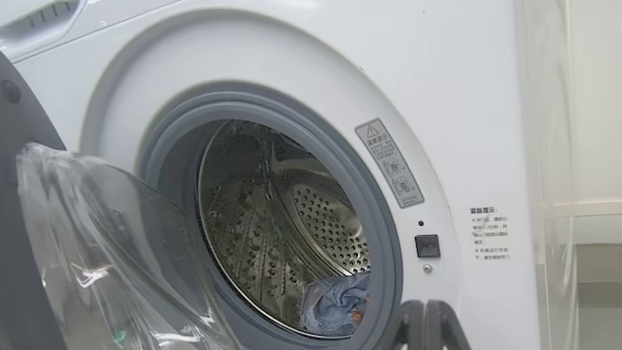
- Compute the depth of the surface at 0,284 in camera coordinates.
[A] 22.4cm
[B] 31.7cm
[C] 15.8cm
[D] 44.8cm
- [A]
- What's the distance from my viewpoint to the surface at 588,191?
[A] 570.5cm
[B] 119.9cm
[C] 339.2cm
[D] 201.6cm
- [B]
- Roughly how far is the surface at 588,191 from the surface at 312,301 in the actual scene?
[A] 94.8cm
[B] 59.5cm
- [A]
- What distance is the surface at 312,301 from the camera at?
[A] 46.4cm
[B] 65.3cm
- [B]
